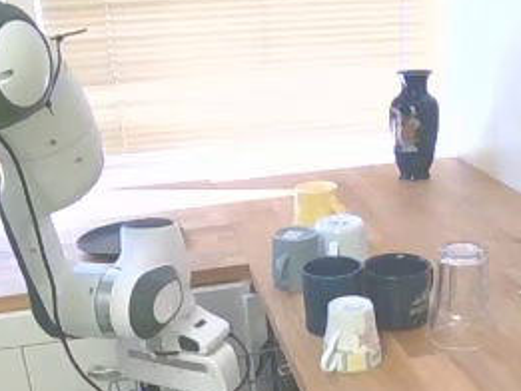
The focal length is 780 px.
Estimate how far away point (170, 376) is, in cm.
111.7
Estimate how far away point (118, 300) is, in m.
0.944
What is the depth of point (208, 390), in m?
1.091
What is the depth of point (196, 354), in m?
1.060
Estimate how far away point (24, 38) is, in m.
0.625
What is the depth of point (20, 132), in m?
0.753
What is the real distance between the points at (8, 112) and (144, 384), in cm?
60.1
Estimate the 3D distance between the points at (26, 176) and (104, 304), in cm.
20.6
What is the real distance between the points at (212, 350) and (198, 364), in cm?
3.5
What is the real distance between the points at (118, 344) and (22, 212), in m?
0.332
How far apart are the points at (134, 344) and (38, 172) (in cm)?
38.9
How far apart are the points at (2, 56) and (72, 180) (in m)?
0.207
